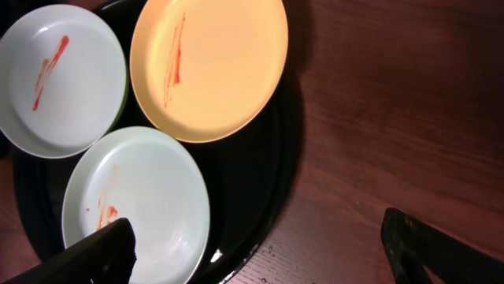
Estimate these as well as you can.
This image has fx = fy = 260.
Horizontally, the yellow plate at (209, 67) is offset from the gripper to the left.
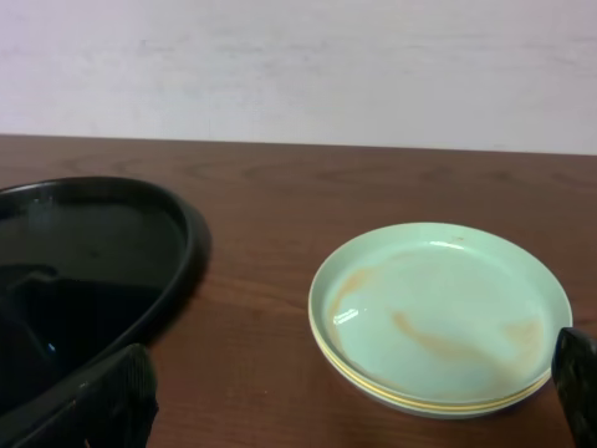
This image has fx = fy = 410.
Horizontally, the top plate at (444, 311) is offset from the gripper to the right.
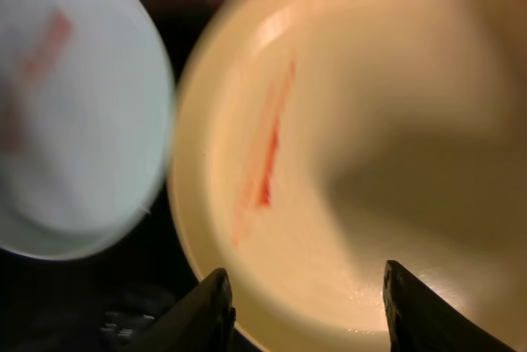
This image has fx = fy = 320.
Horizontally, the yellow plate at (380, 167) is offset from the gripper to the right.
